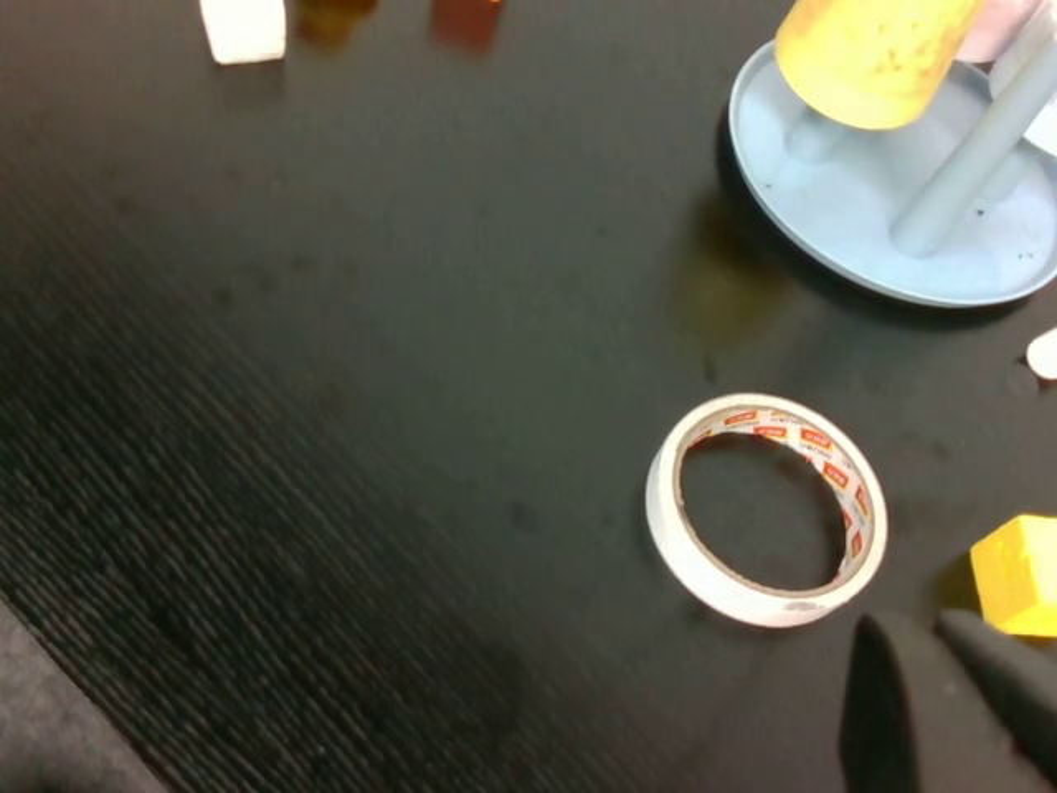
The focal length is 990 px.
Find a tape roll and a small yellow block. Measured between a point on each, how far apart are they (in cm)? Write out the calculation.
Tape roll: pixel (777, 420), depth ≈ 39.8 cm
Small yellow block: pixel (1014, 560), depth ≈ 37.3 cm
Difference across the image ≈ 9.6 cm
Depth difference = 39.8 - 37.3 = 2.5 cm
Straight-line distance = √(difference across the image² + depth difference²) = √(9.6² + 2.5²) = 9.9 cm
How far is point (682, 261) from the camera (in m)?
0.443
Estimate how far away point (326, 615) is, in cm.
33.7
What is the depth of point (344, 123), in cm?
44.3
